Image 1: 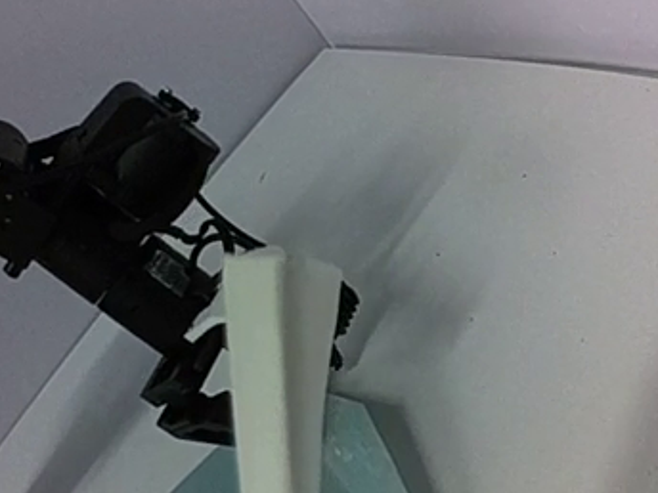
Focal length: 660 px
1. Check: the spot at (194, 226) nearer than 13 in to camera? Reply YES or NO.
NO
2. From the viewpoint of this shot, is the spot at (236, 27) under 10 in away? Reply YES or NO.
NO
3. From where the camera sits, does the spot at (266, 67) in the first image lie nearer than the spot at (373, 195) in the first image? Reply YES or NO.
NO
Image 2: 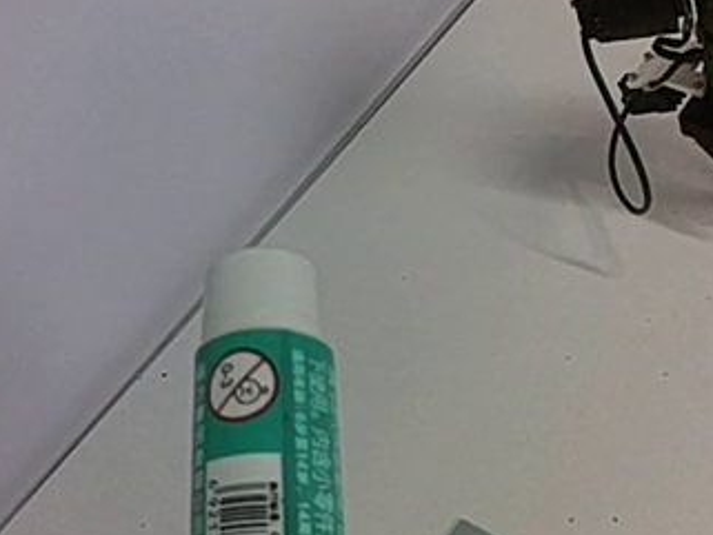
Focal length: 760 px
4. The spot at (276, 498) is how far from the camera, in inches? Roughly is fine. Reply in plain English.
Seen from the camera, the spot at (276, 498) lies at a depth of 3 in.
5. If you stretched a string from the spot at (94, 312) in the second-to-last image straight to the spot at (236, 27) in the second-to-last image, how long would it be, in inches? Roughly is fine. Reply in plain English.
In the real scene, the spot at (94, 312) in the second-to-last image and the spot at (236, 27) in the second-to-last image are separated by 14 in, point to point.
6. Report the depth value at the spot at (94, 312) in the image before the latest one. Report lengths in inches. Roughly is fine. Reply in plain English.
The camera is separated from the spot at (94, 312) in the image before the latest one by 28 in.
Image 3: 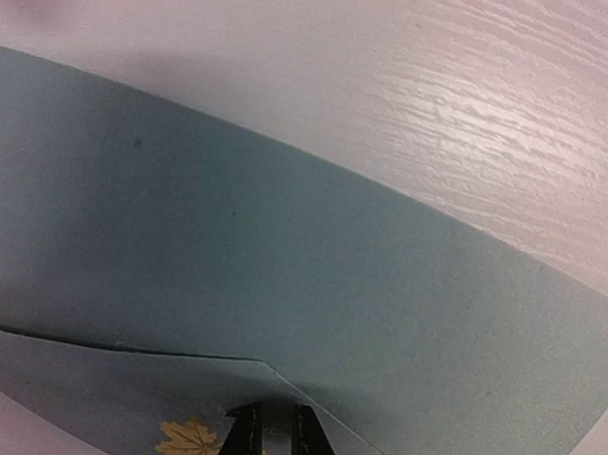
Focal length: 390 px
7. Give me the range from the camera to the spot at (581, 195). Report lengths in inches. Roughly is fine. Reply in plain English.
Relative to the camera, the spot at (581, 195) sits at a depth of 3 in.
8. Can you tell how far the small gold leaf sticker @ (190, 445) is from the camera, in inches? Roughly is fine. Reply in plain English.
The distance between the lens and the small gold leaf sticker @ (190, 445) is 4 in.
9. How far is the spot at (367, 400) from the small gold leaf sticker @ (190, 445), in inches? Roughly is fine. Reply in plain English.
Between the spot at (367, 400) and the small gold leaf sticker @ (190, 445), the distance is 2 in.
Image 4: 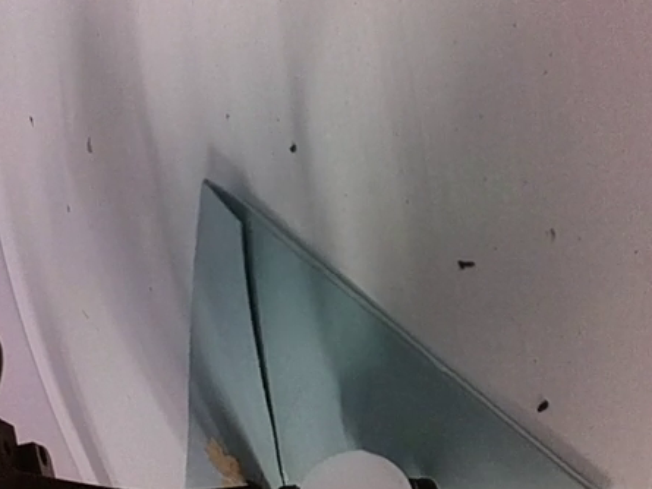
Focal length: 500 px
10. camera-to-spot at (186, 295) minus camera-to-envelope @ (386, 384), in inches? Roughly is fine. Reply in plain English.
The additional distance from the camera to the spot at (186, 295), beyond the envelope @ (386, 384), is 2 in.
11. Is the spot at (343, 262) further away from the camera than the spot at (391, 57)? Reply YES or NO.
YES
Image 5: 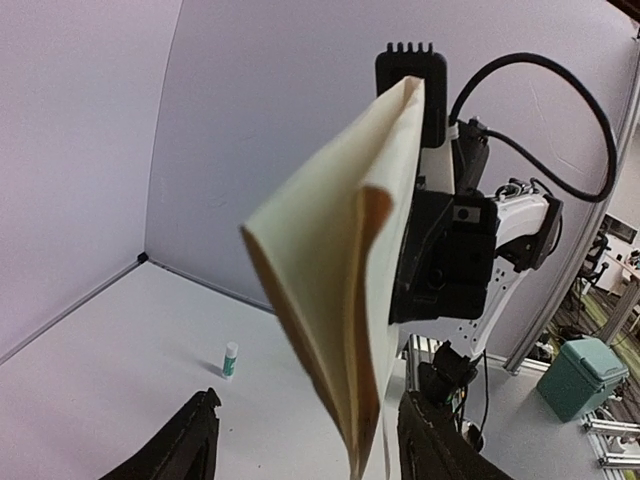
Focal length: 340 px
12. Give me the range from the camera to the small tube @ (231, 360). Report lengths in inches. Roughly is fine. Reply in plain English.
From the lens, the small tube @ (231, 360) is about 22 in away.
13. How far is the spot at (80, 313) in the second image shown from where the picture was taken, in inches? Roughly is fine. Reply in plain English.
The camera sees the spot at (80, 313) in the second image shown at a depth of 24 in.
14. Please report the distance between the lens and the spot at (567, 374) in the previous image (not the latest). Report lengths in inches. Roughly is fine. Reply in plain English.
The spot at (567, 374) in the previous image (not the latest) appears at a camera distance of 3 in.
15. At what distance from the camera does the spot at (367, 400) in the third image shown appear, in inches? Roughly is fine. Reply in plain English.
The estimated depth of the spot at (367, 400) in the third image shown from the camera is 4 in.
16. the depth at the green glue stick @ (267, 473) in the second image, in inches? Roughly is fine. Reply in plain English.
Measured from the camera, the green glue stick @ (267, 473) in the second image is 3 in away.
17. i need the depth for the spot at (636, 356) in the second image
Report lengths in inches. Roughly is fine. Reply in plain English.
The spot at (636, 356) in the second image sits 19 in from the camera.
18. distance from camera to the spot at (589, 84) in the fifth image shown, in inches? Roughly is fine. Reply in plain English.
From the look of it, the spot at (589, 84) in the fifth image shown is 20 in from the camera.
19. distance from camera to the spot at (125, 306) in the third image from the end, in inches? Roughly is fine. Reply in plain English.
The camera sees the spot at (125, 306) in the third image from the end at a depth of 3 in.
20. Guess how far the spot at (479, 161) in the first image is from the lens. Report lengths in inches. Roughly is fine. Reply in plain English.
The estimated depth of the spot at (479, 161) in the first image from the camera is 20 in.
